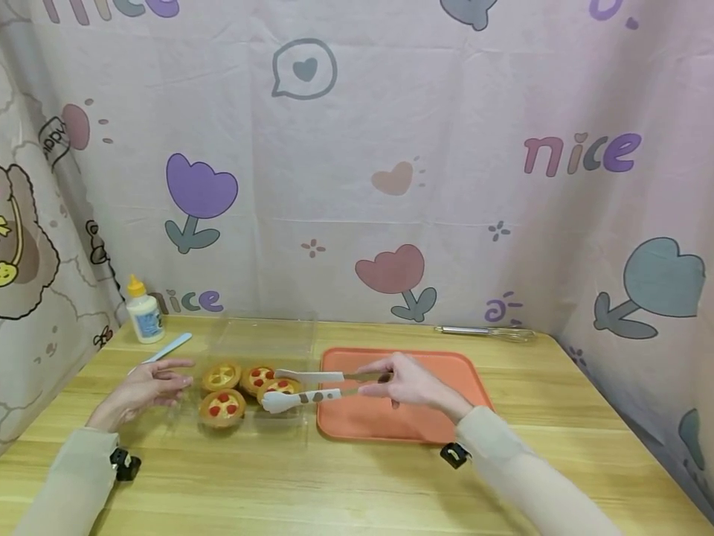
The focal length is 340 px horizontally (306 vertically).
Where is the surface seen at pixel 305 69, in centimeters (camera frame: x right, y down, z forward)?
(-8.0, -34.2, 52.7)

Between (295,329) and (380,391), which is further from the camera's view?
(295,329)

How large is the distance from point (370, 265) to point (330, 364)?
0.799ft

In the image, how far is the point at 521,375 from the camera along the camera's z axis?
2.351ft

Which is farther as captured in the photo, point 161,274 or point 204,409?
point 161,274

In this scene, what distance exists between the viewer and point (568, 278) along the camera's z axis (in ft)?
2.583

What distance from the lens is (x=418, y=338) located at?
795mm

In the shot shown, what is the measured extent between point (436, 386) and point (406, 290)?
0.351 meters

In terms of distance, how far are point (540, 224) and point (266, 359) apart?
62.3 cm

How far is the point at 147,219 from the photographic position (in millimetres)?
662

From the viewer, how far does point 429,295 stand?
2.661ft

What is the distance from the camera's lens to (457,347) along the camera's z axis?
0.769 meters

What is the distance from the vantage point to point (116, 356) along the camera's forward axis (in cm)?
65.8

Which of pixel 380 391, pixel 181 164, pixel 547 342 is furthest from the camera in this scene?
pixel 547 342

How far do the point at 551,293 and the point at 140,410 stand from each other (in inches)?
32.92

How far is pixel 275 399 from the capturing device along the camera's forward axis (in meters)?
0.512

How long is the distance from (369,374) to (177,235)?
495mm

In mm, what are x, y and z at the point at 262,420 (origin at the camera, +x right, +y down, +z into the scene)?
(-158, 285, 566)

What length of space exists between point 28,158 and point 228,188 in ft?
1.011

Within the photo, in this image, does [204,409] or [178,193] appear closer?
[204,409]

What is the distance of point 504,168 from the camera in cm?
68.1

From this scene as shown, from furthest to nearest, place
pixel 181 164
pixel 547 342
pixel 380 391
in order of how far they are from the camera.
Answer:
pixel 547 342, pixel 181 164, pixel 380 391

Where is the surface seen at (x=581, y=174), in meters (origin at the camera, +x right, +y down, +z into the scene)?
(0.403, -0.188, 0.670)
